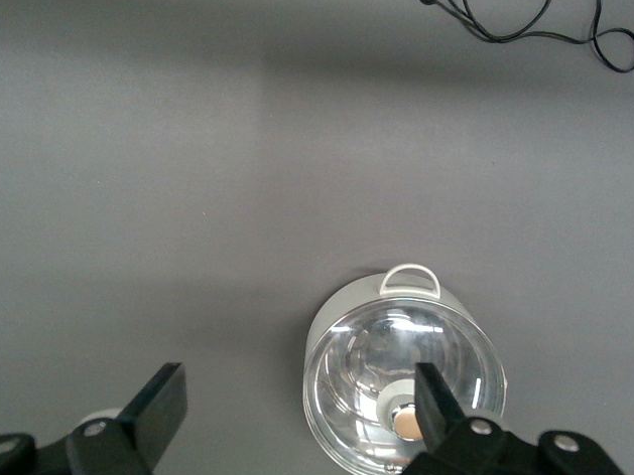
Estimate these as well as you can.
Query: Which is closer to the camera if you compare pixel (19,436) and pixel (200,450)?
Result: pixel (19,436)
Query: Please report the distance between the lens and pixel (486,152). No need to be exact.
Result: 22 inches
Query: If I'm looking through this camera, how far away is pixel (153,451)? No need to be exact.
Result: 5 inches
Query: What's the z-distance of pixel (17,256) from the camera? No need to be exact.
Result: 23 inches
